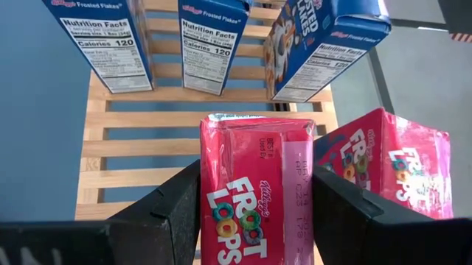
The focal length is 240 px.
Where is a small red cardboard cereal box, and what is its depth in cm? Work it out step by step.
Location: (256, 147)
Endpoints: (200, 189), (310, 189)
Span in the image = 310 - 200 = 110 px
Real span ~ 4.0 cm
Depth = focal length * real span / span in the image = 240 * 4.0 / 110 = 8.7 cm
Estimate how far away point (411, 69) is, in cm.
169.4
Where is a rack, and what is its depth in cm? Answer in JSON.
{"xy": [99, 179], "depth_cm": 21.2}
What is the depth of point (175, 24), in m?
0.265
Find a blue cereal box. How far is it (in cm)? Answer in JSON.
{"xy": [327, 30], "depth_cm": 15.5}
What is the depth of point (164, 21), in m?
0.264
